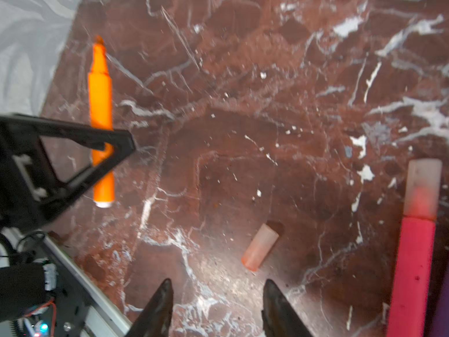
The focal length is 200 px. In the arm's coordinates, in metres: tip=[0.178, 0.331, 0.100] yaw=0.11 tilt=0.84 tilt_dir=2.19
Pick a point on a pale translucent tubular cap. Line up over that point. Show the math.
Pale translucent tubular cap: at (260, 247)
Going straight down, the gripper lands at: (258, 262)
Offset right in the image ~ 0.003 m
Offset up in the image ~ 0.011 m
Image right, in the arm's axes = (cos(yaw), sin(yaw)) = (cos(0.11), sin(0.11)) = (0.994, 0.110)
Image up, in the arm's axes = (-sin(yaw), cos(yaw)) = (-0.110, 0.994)
Move = offset right * image right + offset up * image up = 0.003 * (0.994, 0.110) + 0.011 * (-0.110, 0.994) = (0.002, 0.011) m
Goal = tip + move = (0.178, 0.331) + (0.002, 0.011) = (0.180, 0.342) m
Distance to move = sqrt(0.002**2 + 0.011**2) = 0.011 m
Lined up before moving (within 0.02 m)? 0.011 < 0.02, so yes
